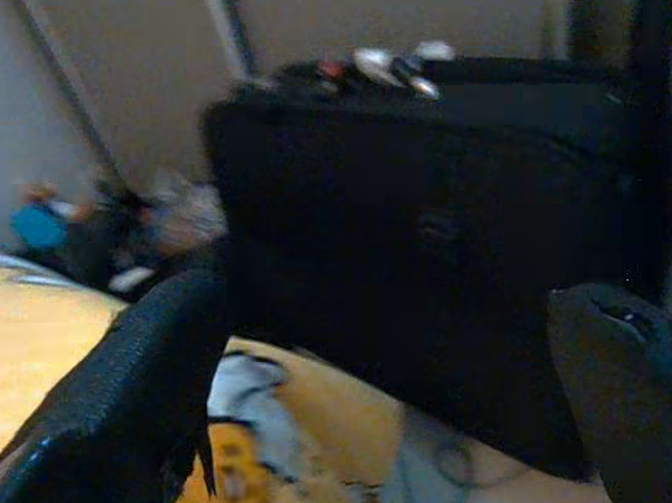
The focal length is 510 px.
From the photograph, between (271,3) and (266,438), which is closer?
(266,438)

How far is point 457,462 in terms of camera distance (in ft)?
2.846

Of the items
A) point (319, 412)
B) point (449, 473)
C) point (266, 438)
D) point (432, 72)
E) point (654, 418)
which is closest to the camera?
point (654, 418)

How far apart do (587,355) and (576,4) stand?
0.770 meters

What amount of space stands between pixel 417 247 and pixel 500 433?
341 mm

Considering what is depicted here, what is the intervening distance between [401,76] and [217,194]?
17.11 inches

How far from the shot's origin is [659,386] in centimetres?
6.6

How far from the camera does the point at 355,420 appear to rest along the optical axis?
0.492 metres

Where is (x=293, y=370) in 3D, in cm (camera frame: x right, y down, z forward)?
(-3.7, 10.4, 44.0)

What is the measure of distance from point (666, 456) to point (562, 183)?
46.1 centimetres

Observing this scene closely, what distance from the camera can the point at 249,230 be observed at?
929 millimetres

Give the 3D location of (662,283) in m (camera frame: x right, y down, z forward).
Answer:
(0.365, 0.036, 0.551)

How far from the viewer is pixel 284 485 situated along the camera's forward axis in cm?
34.6

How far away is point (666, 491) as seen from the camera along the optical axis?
65 millimetres

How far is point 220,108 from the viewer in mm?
835

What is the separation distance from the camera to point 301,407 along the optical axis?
43.1cm

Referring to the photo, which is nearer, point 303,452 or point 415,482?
point 303,452

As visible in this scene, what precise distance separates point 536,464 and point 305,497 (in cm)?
53.8

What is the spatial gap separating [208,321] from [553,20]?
0.765 meters

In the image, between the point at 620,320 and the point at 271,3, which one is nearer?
the point at 620,320

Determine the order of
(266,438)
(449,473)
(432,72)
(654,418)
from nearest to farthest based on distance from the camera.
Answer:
1. (654,418)
2. (266,438)
3. (432,72)
4. (449,473)

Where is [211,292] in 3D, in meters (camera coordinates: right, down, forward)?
(-0.022, 0.007, 0.089)

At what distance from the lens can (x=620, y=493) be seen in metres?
0.076
